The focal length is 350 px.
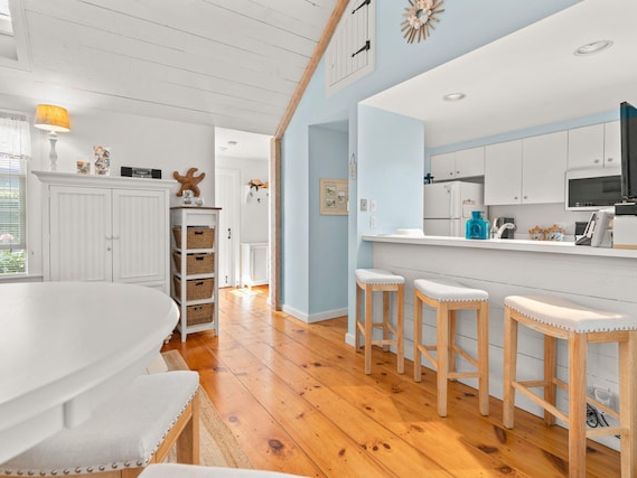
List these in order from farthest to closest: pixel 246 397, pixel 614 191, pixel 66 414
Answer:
1. pixel 614 191
2. pixel 246 397
3. pixel 66 414

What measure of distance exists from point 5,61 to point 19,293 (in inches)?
108

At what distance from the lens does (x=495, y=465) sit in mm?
1533

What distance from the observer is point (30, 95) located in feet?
9.20

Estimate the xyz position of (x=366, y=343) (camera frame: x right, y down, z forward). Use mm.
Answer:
(345, 750, 2498)

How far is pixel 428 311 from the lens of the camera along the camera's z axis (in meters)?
2.58

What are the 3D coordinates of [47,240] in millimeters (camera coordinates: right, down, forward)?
(-2075, 8, 2600)

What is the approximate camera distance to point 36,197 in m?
2.86

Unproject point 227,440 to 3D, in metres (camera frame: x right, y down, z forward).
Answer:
(-0.45, 0.99, 1.69)

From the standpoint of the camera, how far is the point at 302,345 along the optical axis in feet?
9.99

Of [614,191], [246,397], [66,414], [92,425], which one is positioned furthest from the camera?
[614,191]

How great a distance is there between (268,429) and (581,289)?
5.73 feet

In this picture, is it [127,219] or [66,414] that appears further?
[127,219]

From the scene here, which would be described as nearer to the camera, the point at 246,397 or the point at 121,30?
the point at 246,397

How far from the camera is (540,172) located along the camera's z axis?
12.7 feet

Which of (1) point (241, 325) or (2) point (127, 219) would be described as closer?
(2) point (127, 219)

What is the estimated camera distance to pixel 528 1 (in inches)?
73.1

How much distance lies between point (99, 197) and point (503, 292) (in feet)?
10.1

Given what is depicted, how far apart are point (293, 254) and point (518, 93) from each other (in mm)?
2620

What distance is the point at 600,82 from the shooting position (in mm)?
2682

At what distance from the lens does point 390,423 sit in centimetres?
185

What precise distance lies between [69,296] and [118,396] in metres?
0.29

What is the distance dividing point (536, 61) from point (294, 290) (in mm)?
2970
